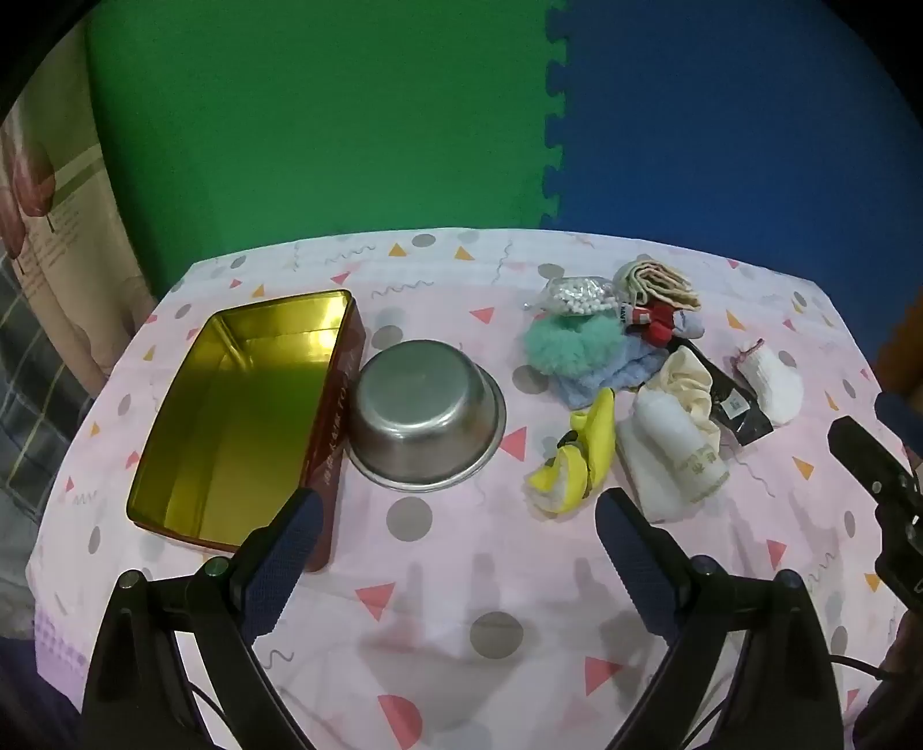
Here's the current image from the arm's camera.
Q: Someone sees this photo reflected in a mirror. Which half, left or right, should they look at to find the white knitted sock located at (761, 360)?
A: left
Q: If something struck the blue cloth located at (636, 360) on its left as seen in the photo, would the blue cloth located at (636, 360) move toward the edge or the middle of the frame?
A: the edge
